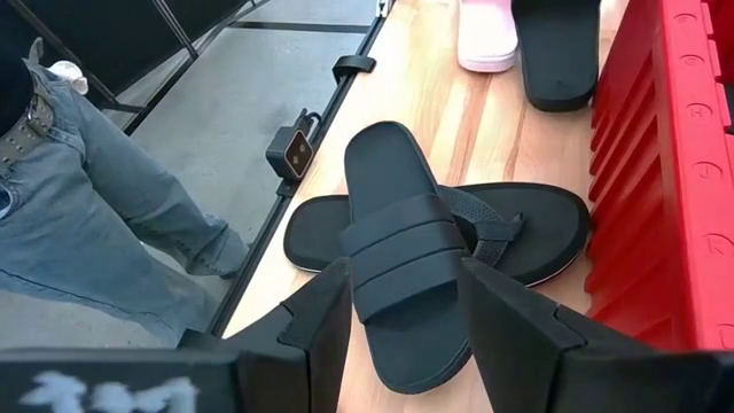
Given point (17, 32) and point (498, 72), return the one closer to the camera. Point (498, 72), it seems.
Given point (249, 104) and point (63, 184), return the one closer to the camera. Point (63, 184), it seems.
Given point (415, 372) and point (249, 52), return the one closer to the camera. Point (415, 372), it seems.
